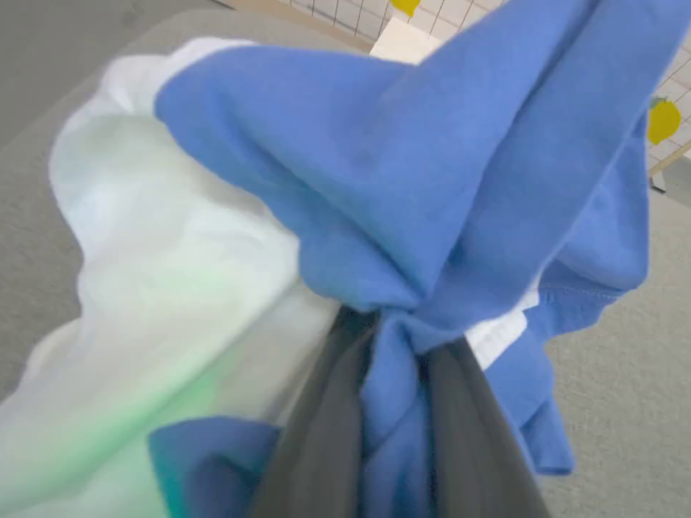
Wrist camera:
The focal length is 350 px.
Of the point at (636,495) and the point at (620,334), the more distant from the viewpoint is the point at (620,334).
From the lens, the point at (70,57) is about 0.72 m away.
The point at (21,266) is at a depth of 0.17 m.
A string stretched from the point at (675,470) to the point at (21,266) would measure 0.35 m.
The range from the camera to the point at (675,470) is 0.17 m.
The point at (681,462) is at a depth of 0.17 m.
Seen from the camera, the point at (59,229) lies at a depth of 0.18 m.
